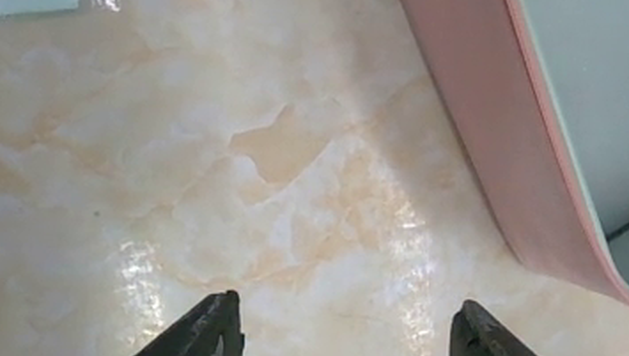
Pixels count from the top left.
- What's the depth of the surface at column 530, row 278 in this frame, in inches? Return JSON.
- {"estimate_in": 14.4}
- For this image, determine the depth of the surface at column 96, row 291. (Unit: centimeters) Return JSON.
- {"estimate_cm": 30.5}
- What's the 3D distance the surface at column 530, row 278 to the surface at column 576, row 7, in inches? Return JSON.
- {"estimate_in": 5.0}
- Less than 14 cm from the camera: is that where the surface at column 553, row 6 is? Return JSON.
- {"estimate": false}
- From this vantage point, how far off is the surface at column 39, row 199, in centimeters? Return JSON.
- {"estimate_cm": 29.5}
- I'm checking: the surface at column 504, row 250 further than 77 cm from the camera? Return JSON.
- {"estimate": false}
